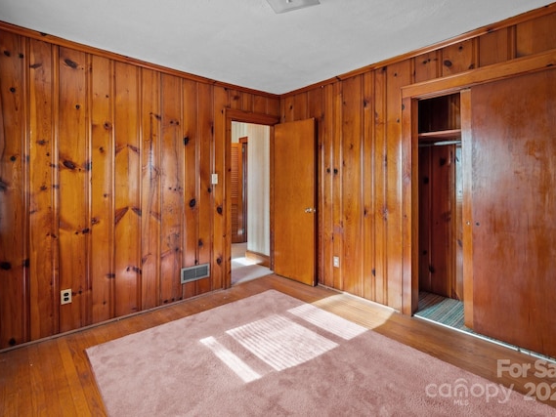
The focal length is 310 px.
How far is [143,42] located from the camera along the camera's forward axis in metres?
2.61

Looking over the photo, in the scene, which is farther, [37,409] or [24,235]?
[24,235]

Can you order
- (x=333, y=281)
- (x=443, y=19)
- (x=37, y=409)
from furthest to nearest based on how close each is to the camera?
(x=333, y=281), (x=443, y=19), (x=37, y=409)

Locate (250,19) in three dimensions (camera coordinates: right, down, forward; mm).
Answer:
(-197, -1382, 2250)

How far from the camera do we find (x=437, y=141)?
3367 mm

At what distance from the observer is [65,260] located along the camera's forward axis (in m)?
2.65

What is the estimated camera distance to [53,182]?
2.56 m

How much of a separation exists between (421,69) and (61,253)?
352cm

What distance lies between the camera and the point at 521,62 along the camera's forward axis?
2189mm

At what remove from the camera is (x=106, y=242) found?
2851 mm

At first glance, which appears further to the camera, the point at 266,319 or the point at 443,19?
the point at 266,319

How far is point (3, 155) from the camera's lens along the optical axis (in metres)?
2.36

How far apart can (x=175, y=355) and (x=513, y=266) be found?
260 cm

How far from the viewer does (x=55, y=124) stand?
8.39ft

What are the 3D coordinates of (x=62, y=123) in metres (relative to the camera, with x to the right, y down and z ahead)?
(-1.78, -0.70, 2.59)

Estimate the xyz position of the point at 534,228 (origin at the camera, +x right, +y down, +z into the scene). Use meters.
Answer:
(1.85, 0.14, 2.17)

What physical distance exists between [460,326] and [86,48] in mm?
4021

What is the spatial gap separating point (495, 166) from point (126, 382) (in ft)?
9.91

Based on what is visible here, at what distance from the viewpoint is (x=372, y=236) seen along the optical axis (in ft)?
10.5

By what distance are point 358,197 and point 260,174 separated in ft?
7.53

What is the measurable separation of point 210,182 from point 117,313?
1607 millimetres

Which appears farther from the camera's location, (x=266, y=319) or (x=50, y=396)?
(x=266, y=319)

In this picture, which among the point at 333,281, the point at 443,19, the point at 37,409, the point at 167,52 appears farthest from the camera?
the point at 333,281
